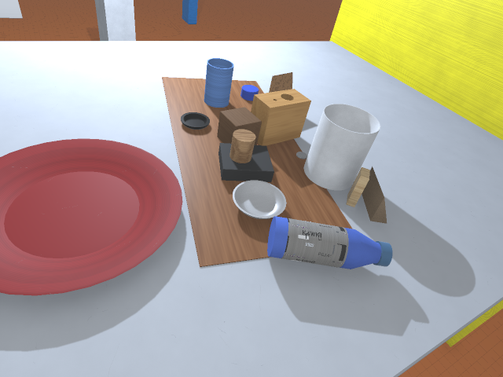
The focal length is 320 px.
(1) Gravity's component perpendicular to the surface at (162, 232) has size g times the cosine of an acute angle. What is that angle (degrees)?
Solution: 21
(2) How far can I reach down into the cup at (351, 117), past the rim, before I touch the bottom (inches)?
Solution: 4
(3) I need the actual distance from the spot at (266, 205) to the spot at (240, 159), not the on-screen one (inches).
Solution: 3
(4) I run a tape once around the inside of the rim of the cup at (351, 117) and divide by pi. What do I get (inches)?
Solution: 3
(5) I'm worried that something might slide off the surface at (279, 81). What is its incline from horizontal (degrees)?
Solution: 72
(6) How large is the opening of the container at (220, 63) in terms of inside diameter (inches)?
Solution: 2
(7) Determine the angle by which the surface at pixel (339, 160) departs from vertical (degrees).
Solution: 0
